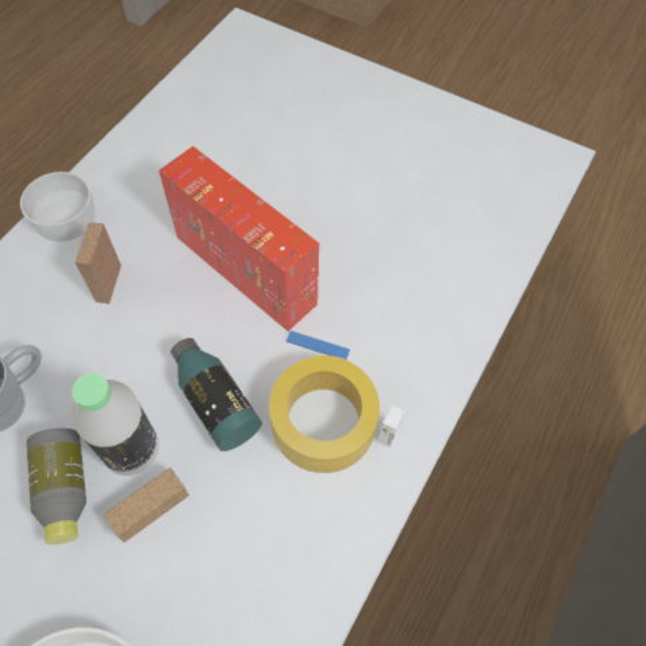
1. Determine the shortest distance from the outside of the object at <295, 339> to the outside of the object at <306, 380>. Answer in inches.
0.8
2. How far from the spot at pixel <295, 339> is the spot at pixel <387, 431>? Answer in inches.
6.3
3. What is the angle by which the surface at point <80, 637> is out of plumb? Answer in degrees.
13
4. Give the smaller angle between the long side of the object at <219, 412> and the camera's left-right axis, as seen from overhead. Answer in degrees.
55
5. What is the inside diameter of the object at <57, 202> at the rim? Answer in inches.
3.1
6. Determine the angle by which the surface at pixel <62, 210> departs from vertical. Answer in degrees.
90
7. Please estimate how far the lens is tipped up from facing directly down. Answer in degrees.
29
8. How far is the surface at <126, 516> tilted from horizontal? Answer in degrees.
1
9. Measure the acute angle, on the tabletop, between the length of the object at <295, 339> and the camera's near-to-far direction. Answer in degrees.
73
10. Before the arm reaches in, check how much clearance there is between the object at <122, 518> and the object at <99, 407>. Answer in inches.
1.0
